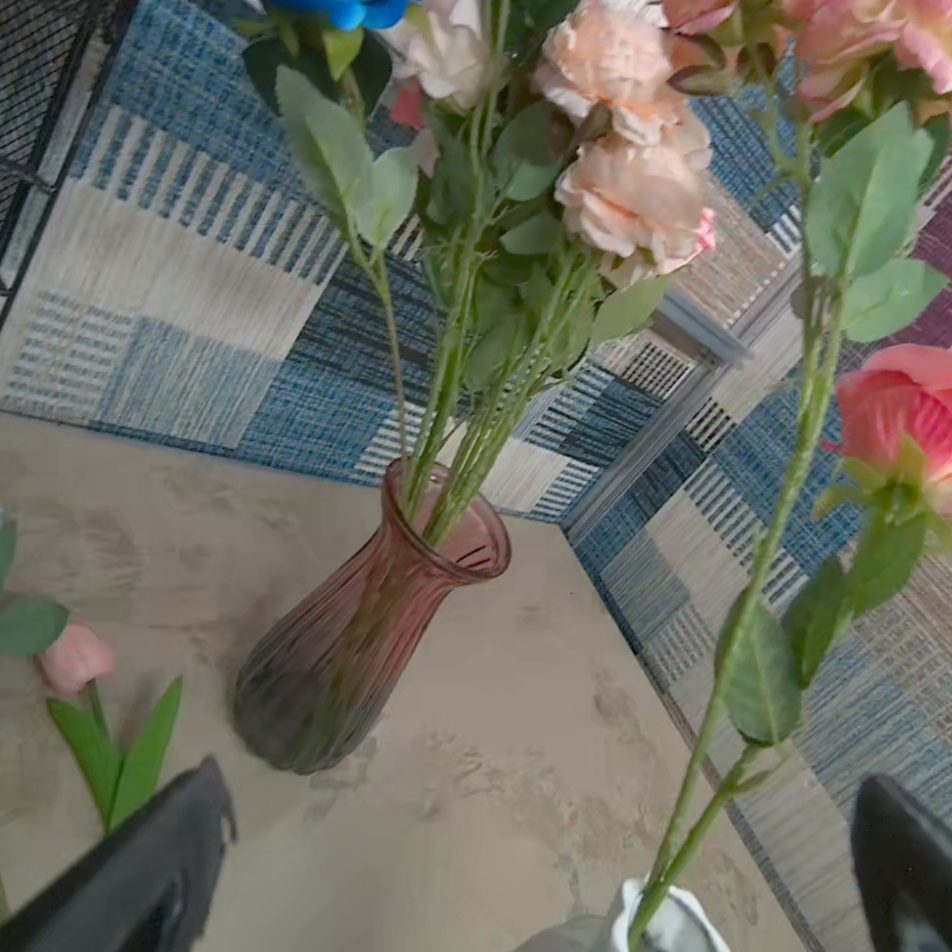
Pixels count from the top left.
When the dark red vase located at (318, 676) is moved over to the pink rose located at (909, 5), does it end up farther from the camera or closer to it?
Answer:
closer
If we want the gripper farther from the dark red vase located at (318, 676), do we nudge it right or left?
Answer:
right
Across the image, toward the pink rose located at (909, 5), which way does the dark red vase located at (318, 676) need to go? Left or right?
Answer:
right
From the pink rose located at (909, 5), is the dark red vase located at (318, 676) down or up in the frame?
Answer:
down
